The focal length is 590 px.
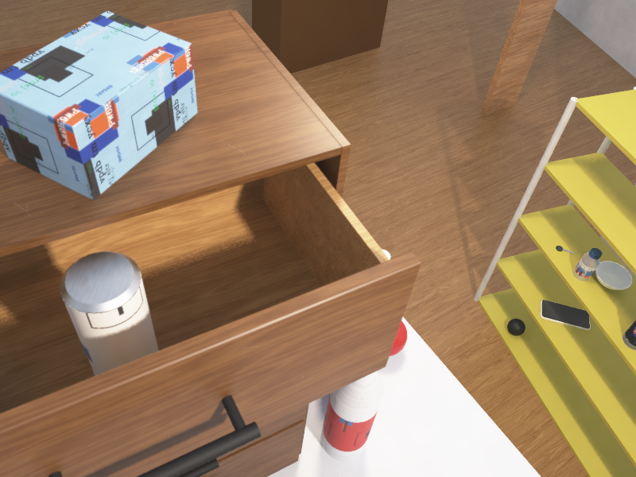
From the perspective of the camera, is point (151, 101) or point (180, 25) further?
point (180, 25)

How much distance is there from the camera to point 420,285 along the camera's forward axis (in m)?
2.13

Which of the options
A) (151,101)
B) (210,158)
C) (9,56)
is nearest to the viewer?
(151,101)

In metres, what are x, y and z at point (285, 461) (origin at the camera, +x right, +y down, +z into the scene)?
(-0.051, 0.350, 0.921)

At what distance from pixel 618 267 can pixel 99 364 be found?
5.144 ft

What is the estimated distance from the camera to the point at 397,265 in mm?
410

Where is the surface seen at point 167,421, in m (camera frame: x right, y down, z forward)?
(-0.101, 0.123, 0.395)

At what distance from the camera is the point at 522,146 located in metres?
2.71

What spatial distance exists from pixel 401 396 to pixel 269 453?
293 mm

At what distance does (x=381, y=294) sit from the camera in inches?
16.49

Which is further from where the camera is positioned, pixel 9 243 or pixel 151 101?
pixel 151 101

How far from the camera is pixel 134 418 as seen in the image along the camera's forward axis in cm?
37.0

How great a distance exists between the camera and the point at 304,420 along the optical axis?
866mm

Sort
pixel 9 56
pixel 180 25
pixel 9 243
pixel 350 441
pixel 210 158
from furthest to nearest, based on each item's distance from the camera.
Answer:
pixel 350 441 → pixel 180 25 → pixel 9 56 → pixel 210 158 → pixel 9 243

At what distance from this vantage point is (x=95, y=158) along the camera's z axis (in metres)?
0.40

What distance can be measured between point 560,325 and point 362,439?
43.33 inches

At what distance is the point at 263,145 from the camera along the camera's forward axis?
467 mm

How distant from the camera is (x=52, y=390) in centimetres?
48.4

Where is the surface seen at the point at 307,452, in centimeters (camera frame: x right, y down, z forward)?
(-1.8, 35.4, 97.0)

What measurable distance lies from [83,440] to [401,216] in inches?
80.93

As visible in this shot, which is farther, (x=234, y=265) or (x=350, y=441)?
(x=350, y=441)

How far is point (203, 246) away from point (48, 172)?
20.4cm

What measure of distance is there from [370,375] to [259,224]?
297 millimetres
